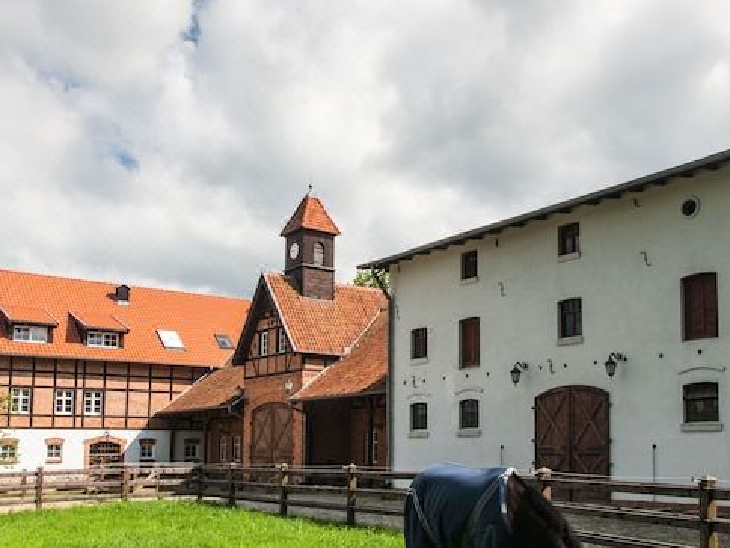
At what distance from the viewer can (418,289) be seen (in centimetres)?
2572

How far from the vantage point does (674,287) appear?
18.0 m

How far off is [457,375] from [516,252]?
12.2ft

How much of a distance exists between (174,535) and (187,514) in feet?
14.3

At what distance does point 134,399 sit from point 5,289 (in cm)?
759

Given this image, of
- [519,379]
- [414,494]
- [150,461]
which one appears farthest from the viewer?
[150,461]

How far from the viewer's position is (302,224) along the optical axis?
34349mm

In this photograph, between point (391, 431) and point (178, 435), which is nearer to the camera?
point (391, 431)

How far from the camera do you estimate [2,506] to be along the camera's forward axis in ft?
73.4

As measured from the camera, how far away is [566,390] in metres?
20.3

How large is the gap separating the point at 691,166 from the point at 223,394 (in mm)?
24367

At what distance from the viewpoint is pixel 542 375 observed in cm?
2107

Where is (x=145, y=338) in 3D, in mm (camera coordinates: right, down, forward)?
(-10211, 3008, 43535)

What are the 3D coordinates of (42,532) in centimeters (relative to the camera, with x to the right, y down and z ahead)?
(-525, 421, 1543)

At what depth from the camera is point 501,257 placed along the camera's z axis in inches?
898

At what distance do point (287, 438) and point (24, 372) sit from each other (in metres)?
14.2

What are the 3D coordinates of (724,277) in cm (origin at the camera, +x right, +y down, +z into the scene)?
(682, 6, 1703)

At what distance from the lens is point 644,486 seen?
10.0m

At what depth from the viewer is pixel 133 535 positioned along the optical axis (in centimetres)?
1403

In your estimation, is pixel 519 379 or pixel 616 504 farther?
pixel 519 379

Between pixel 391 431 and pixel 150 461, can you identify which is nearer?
pixel 391 431

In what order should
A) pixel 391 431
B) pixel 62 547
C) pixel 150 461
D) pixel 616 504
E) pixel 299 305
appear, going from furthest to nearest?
pixel 150 461 → pixel 299 305 → pixel 391 431 → pixel 616 504 → pixel 62 547

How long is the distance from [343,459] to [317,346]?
154 inches
